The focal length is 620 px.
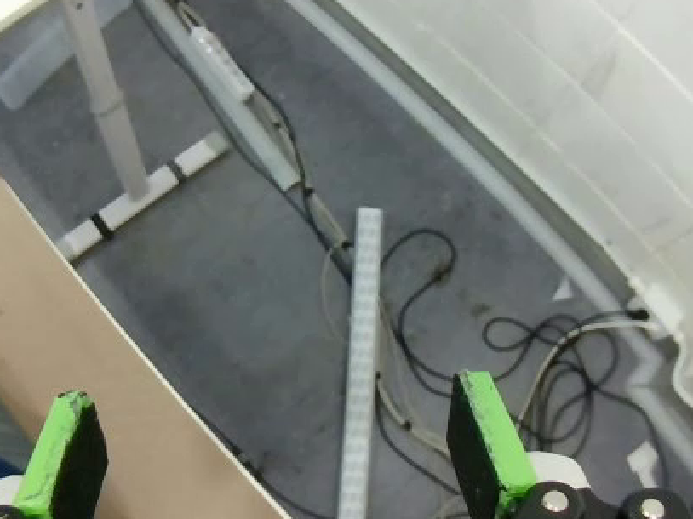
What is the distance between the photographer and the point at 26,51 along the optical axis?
1.35 meters

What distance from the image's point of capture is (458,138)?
1.61 m

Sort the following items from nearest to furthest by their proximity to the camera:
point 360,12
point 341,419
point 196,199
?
point 341,419
point 196,199
point 360,12

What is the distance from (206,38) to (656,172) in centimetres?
118.3

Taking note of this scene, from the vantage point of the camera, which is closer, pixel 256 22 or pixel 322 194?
pixel 322 194

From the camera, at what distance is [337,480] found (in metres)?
1.33

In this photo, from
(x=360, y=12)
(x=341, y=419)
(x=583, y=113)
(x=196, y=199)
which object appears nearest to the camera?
(x=583, y=113)

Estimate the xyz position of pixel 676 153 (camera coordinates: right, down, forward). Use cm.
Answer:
(68.1, -21.5, 113.7)

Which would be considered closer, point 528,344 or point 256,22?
point 528,344

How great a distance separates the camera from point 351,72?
165.1 cm

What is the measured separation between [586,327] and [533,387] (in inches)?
8.44

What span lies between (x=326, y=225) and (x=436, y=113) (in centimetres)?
44.5

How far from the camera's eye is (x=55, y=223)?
4.598 ft

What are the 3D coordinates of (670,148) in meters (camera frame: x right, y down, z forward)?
(0.669, -0.226, 1.144)

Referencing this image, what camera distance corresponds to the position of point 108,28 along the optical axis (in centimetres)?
160.2

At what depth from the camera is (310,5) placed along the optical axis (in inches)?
66.04

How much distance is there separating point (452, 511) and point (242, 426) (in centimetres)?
52.2

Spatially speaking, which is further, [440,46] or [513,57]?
[440,46]

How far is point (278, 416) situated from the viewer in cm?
135.2

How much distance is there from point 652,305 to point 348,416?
814 mm

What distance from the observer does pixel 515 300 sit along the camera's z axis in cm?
151.1

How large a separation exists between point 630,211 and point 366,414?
0.77 metres

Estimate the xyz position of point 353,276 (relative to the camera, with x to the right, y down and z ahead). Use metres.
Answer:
(0.016, 0.040, 1.456)
